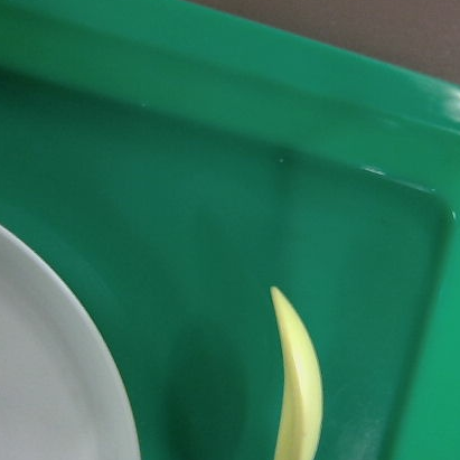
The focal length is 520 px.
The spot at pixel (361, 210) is zero centimetres above the table.
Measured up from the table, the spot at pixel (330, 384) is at zero centimetres.
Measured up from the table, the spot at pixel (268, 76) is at three centimetres.
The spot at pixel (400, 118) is three centimetres above the table.
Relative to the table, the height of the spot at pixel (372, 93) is three centimetres.
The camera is seventeen centimetres above the table.
